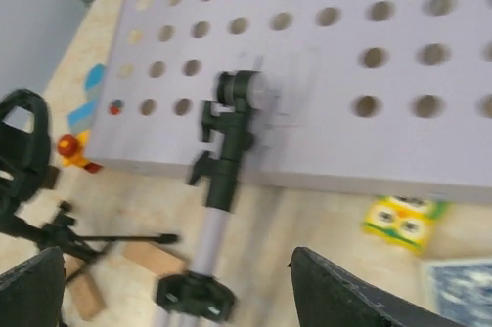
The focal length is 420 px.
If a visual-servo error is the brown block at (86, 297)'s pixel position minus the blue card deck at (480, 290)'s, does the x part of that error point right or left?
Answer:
left
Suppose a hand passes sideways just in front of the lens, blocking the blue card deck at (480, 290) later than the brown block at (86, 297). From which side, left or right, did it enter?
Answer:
left
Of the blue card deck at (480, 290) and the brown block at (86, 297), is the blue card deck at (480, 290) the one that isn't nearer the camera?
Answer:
no
